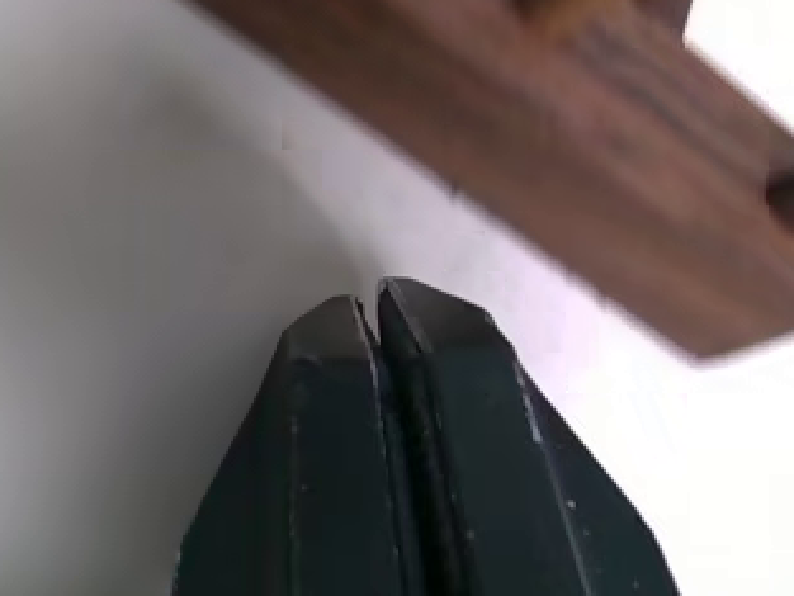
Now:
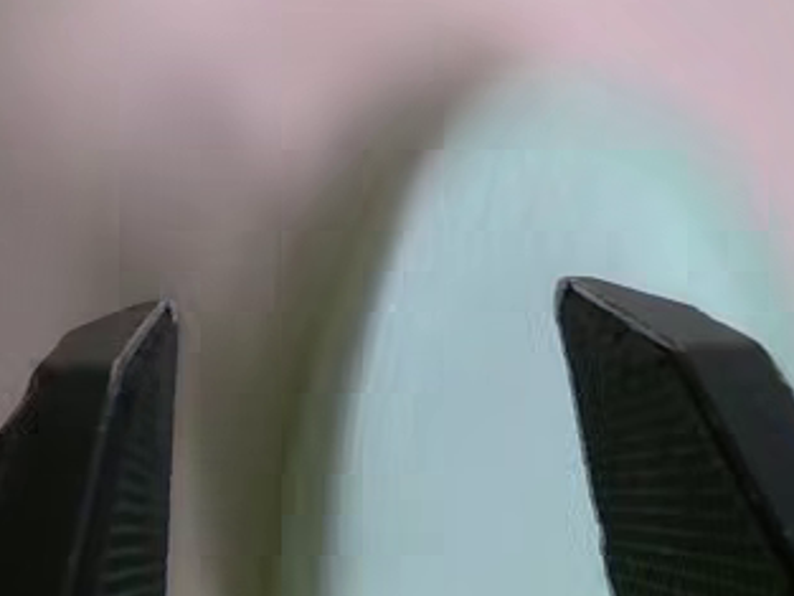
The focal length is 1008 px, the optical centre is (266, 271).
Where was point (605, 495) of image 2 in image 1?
on the gripper
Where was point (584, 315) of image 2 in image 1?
on the gripper
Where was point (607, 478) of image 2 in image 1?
on the gripper
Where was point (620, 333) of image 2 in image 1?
on the gripper
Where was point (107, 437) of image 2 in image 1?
on the gripper
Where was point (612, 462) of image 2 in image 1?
on the gripper
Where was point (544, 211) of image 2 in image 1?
out of view
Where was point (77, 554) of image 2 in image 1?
on the gripper
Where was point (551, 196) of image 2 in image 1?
out of view
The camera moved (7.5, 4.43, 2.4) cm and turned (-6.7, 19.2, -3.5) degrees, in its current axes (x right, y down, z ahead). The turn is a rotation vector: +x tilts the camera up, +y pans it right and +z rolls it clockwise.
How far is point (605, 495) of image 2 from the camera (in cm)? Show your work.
Match in image 1: it moves with the camera, so can't triangulate
Depth: about 9.2 cm
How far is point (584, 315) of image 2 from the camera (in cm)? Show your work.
Match in image 1: it moves with the camera, so can't triangulate
Depth: about 9.7 cm
